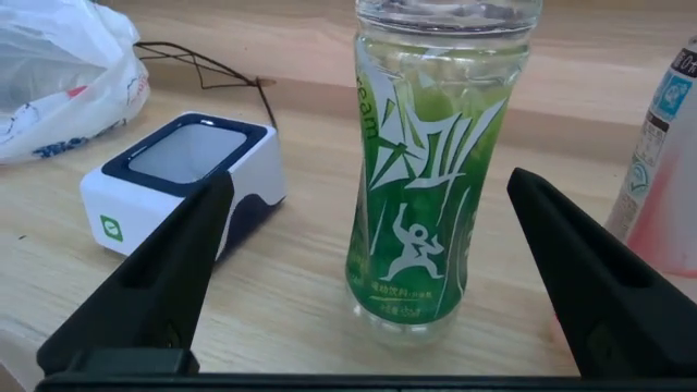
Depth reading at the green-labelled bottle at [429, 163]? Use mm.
137 mm
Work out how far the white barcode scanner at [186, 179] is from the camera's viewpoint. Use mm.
240 mm
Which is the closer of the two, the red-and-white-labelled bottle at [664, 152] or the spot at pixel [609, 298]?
The spot at pixel [609, 298]
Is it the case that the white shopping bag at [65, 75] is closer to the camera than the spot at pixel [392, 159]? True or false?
False
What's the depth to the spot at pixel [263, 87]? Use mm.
606 mm
